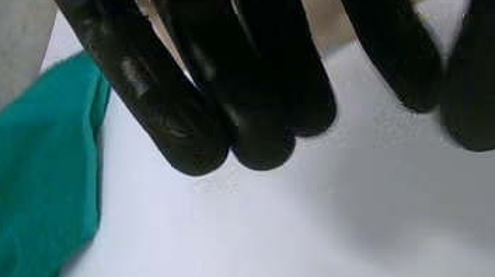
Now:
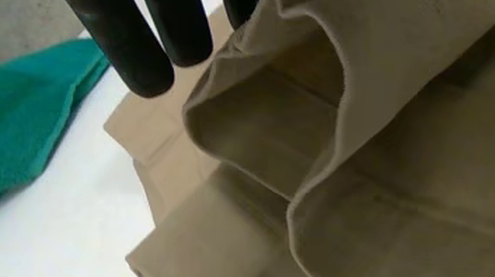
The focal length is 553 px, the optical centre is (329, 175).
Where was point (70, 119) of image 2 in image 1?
[100, 153]
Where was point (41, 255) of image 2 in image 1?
out of view
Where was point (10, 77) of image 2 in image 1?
[6, 135]
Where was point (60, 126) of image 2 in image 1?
[93, 166]
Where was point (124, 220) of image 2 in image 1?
[259, 243]
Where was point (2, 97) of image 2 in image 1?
[8, 160]
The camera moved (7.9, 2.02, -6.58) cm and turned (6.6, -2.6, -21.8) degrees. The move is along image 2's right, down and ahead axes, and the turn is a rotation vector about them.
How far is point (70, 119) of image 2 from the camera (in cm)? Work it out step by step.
Same point in image 1: (100, 153)
Lens distortion: small
Without the rotation = (100, 153) rotated by (-6.6, 2.6, 21.8) degrees = (142, 138)
Shift in x = 142 - 70 = 72 px
Pixels from centre = 142 - 329 = -187 px
Depth = (focal length * move right - pixels from centre * move ahead) / shift = (553 * 7.9 - (-187) * (-6.58)) / 72 = (4368.7 - 1230.46) / 72 = 3138.24 / 72 = 43.6 cm
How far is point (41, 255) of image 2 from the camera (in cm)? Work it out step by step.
Same point in image 1: out of view, so can't triangulate
Estimated depth ~ 33.6 cm
